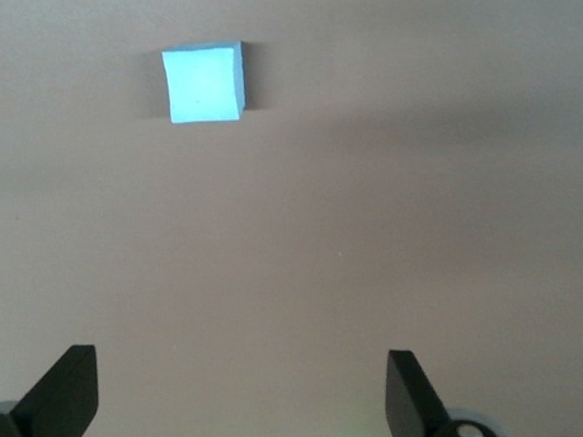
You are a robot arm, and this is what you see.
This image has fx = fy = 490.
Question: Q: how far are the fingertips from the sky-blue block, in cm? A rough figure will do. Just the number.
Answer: 30

